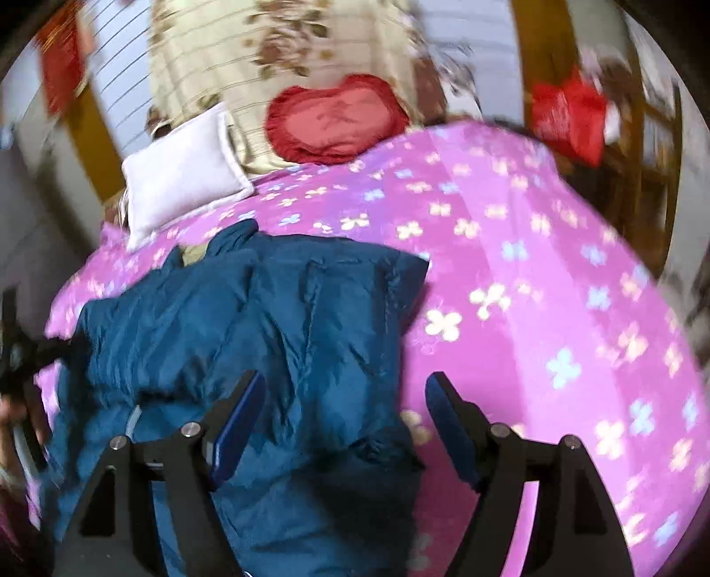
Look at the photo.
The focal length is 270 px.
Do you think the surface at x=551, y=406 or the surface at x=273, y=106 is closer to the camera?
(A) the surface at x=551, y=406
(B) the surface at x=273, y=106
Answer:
A
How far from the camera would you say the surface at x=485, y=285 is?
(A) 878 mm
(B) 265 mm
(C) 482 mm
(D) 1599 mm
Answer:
B
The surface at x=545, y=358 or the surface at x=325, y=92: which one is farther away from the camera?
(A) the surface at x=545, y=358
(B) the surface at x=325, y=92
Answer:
B
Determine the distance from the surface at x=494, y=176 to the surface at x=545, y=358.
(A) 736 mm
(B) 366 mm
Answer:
B
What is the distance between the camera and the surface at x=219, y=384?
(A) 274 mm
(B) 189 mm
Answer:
B
